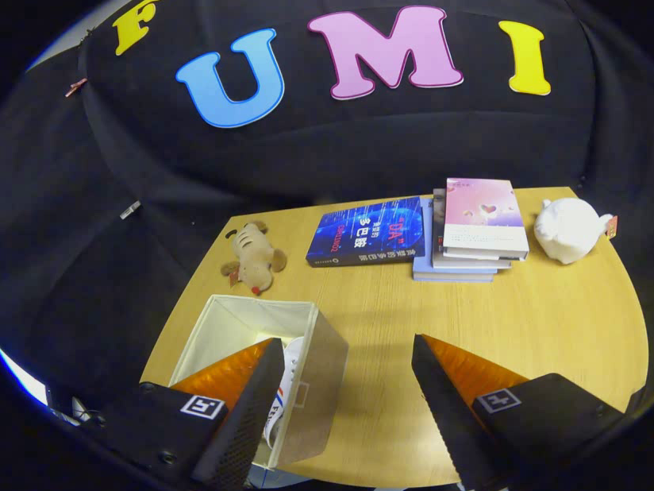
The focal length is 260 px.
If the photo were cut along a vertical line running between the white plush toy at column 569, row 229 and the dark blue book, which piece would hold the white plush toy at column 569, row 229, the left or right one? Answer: right
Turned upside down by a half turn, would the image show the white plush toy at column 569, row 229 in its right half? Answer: no
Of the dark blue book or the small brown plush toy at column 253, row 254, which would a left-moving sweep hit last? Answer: the small brown plush toy
